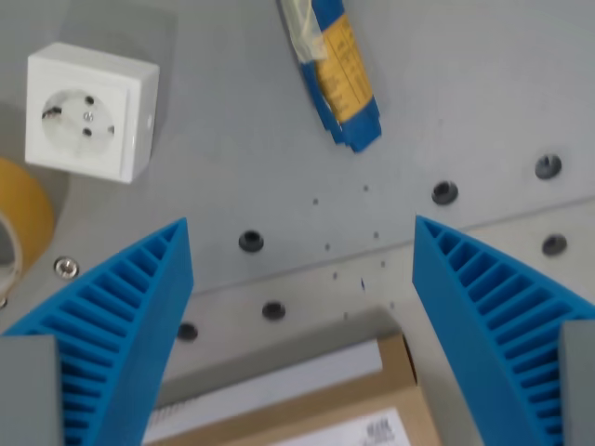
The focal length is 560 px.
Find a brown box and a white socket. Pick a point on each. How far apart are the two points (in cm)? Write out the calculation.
Brown box: pixel (383, 390), depth: about 38.8 cm
White socket: pixel (91, 99), depth: about 32.6 cm
Difference across the image: about 25.7 cm
Depth difference = 38.8 - 32.6 = 6.2 cm
Straight-line distance = sqrt(difference across the image^2 + depth difference^2) = sqrt(25.7^2 + 6.2^2) = 26.4 cm
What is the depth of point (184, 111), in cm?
36.6
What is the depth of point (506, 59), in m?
0.355
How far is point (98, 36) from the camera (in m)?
0.346
